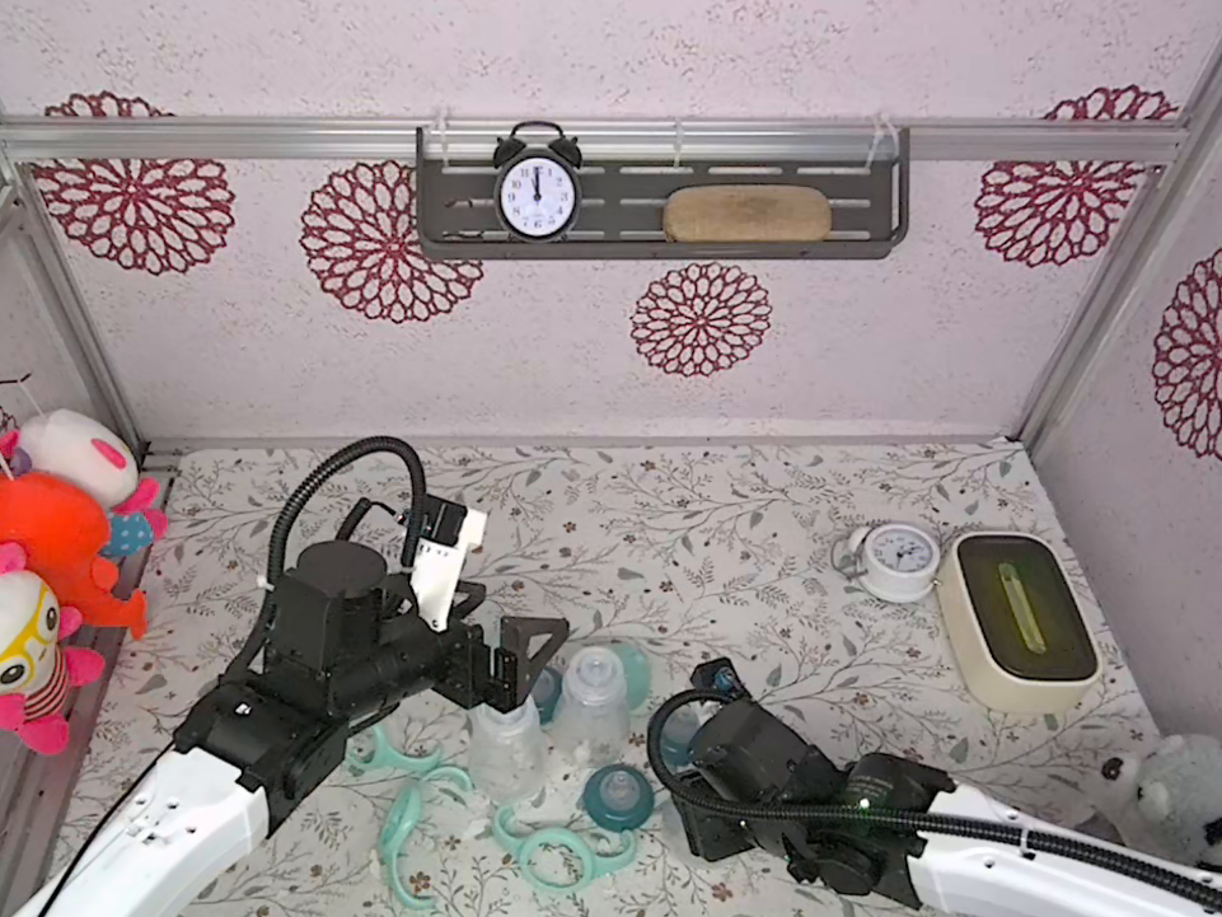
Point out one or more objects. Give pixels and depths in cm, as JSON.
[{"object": "wooden brush", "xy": [692, 214], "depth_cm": 92.6}, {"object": "white plush blue polka-dot outfit", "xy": [84, 449], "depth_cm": 95.2}, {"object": "black alarm clock", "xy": [538, 185], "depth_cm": 91.2}, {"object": "orange plush toy", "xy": [45, 517], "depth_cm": 89.1}]
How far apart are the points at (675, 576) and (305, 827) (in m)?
0.488
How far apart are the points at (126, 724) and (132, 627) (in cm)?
11.8
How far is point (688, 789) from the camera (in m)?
0.733
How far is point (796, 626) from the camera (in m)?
1.064
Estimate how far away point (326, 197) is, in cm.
101.5
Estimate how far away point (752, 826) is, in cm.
68.5
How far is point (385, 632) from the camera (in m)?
0.657
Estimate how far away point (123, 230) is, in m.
1.039
